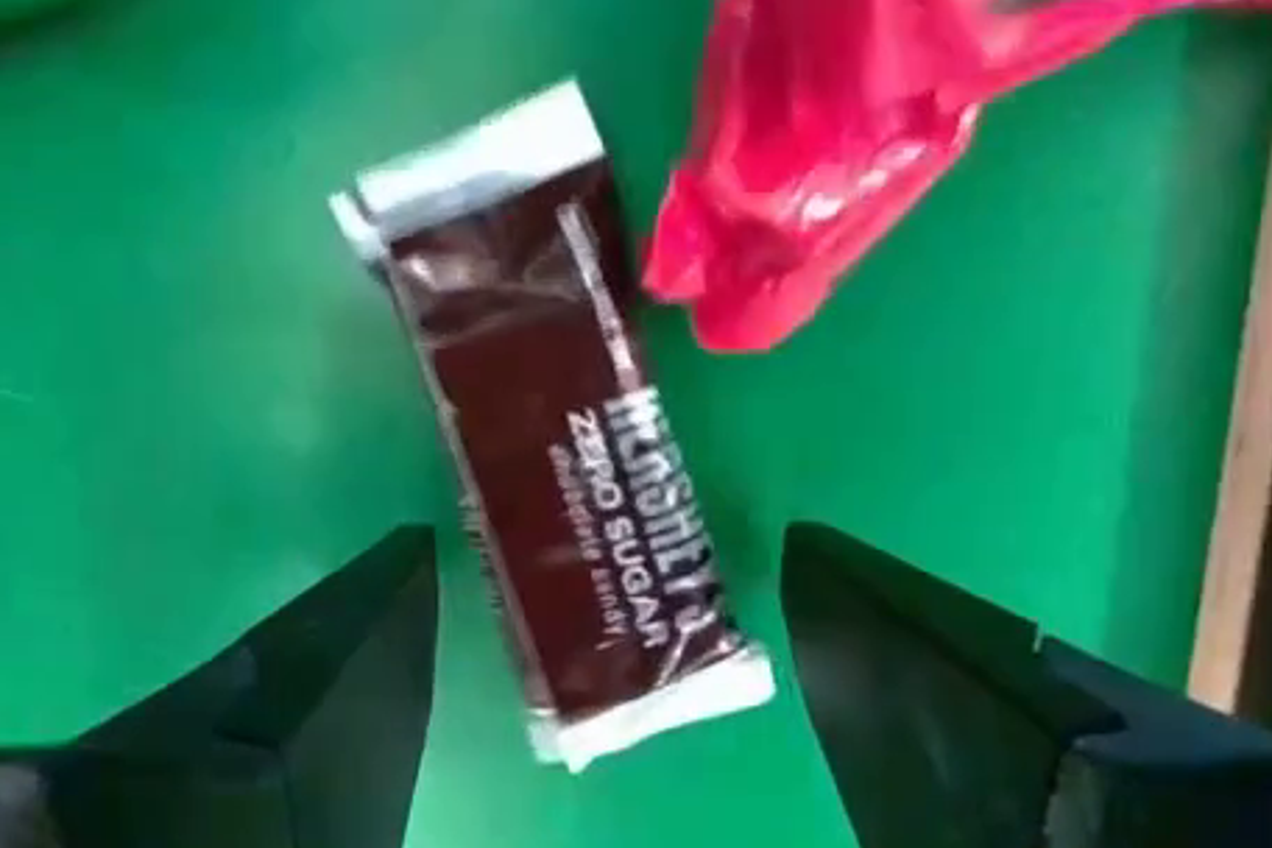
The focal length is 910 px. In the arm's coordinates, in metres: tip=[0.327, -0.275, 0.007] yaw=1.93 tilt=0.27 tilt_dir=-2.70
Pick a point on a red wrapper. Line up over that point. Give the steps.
Red wrapper: pixel (902, 99)
Where the gripper would land: (625, 561)
Gap right in the picture ≈ 0.023 m
Gap up in the picture ≈ 0.049 m
Picture right, in the arm's axes = (cos(yaw), sin(yaw)) = (cos(1.93), sin(1.93)) = (-0.352, 0.936)
Picture up, in the arm's axes = (-sin(yaw), cos(yaw)) = (-0.936, -0.352)
Move = gap right * picture right + gap up * picture up = 0.023 * (-0.352, 0.936) + 0.049 * (-0.936, -0.352) = (-0.054, 0.004) m
New position = tip + move = (0.327, -0.275) + (-0.054, 0.004) = (0.273, -0.271) m
Length of the move = sqrt((-0.054)^2 + 0.004^2) = 0.054 m
Lined up to begin with (within 0.02 m)? 0.054 >= 0.02, so no
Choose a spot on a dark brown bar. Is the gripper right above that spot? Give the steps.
Dark brown bar: pixel (567, 503)
Where the gripper would land: (625, 561)
Gap right in the picture ≈ -0.008 m
Gap up in the picture ≈ 0.008 m
Picture right, in the arm's axes = (cos(yaw), sin(yaw)) = (cos(1.93), sin(1.93)) = (-0.352, 0.936)
Picture up, in the arm's axes = (-sin(yaw), cos(yaw)) = (-0.936, -0.352)
Move = gap right * picture right + gap up * picture up = -0.008 * (-0.352, 0.936) + 0.008 * (-0.936, -0.352) = (-0.005, -0.010) m
New position = tip + move = (0.327, -0.275) + (-0.005, -0.010) = (0.322, -0.285) m
Length of the move = sqrt((-0.005)^2 + (-0.010)^2) = 0.011 m
Lined up (within 0.02 m)? 0.011 < 0.02, so yes
